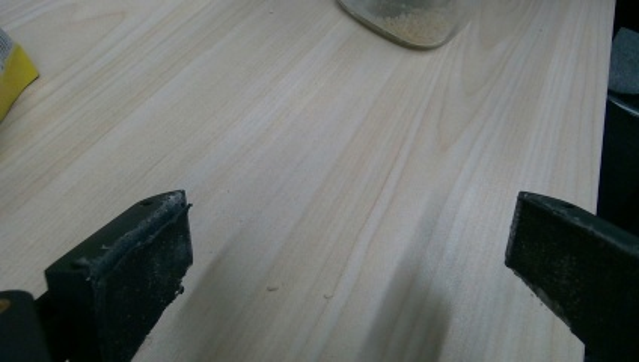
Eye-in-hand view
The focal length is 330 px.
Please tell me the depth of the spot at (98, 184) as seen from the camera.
118 millimeters
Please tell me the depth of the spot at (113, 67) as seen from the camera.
145 millimeters
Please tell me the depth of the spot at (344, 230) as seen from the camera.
120 millimeters
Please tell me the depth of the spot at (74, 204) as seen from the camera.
113 millimeters
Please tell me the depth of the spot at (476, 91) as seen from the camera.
165 millimeters
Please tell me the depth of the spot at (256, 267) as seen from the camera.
110 millimeters
